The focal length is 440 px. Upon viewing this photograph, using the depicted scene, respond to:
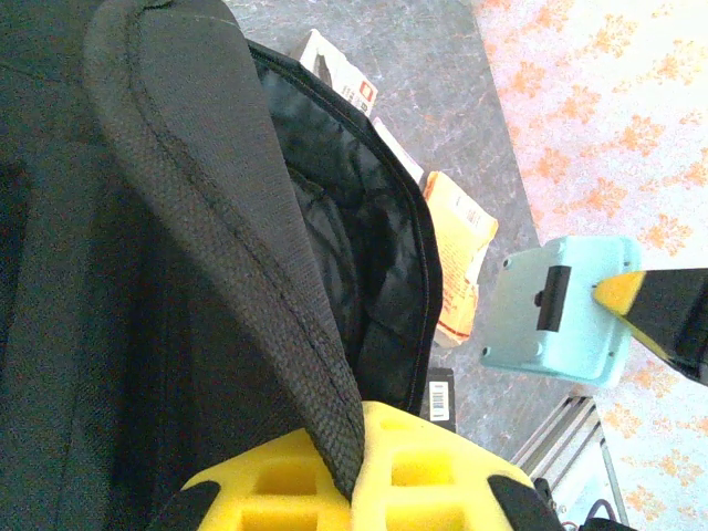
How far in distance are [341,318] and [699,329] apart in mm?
236

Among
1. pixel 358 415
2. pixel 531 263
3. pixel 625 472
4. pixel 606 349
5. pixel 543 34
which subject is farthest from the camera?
pixel 625 472

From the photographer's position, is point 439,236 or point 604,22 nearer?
point 439,236

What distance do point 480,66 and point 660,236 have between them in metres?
0.35

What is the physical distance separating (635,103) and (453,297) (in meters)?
0.40

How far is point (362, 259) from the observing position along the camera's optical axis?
0.34 meters

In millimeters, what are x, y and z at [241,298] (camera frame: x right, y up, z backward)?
(-16, -5, -67)

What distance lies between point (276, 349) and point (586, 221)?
0.71m

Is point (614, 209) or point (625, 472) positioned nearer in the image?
point (614, 209)

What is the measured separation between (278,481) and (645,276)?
314 mm

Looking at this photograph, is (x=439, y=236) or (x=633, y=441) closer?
(x=439, y=236)

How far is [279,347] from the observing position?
0.07 m

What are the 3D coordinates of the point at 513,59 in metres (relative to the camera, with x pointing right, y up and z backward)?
(0.264, 0.331, -0.690)

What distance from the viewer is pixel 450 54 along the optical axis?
60.4cm

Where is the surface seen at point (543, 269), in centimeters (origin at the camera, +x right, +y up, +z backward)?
(16.3, -0.2, -36.3)

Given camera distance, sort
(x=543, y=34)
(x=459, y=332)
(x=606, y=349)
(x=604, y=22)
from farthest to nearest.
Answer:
(x=543, y=34) → (x=604, y=22) → (x=459, y=332) → (x=606, y=349)

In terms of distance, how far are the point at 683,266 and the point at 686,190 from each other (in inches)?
4.03

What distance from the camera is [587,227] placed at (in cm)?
66.6

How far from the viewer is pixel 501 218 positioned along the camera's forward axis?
62.2 centimetres

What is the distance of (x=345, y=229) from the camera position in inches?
13.46

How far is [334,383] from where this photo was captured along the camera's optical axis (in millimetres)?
69

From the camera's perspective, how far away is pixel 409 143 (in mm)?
511

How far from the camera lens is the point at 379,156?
0.29 m
